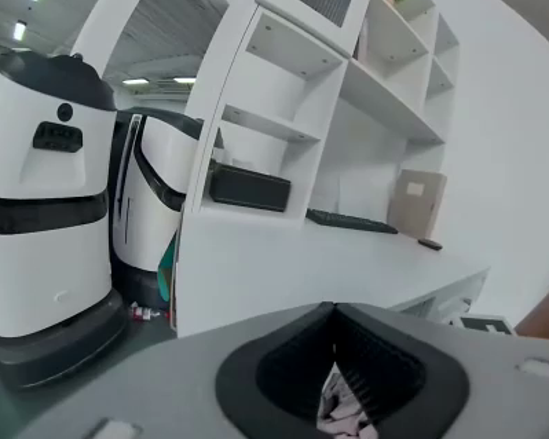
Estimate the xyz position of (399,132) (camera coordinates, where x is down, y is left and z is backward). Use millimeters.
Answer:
(-456, -632, -886)

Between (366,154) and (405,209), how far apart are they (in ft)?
1.267

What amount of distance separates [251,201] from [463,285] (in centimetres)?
62.1

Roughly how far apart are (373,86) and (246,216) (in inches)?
23.40

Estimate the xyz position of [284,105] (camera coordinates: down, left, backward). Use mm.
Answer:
(-738, -36, -1243)

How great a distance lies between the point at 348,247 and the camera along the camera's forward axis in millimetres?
487

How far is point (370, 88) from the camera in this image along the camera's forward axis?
1.935ft

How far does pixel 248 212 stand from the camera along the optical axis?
55.0 centimetres

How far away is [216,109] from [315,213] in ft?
1.466

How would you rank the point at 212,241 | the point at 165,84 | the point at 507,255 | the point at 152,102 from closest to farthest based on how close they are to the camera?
the point at 212,241 < the point at 507,255 < the point at 165,84 < the point at 152,102

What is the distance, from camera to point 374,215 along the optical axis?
966 millimetres

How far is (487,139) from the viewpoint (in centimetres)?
57.9

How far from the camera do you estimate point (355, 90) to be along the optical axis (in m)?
0.643

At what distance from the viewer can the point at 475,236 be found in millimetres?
637

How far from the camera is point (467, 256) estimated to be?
0.664 metres

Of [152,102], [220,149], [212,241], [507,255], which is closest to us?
[212,241]

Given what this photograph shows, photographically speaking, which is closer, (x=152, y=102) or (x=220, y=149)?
(x=220, y=149)

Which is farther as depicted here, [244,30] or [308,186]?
[308,186]

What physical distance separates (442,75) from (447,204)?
656mm

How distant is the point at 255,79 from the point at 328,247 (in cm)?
127.5

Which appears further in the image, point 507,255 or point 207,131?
point 507,255

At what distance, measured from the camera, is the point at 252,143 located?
1.411 m

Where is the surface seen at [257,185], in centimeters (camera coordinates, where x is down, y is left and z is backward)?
(-9.5, 4.7, -58.4)
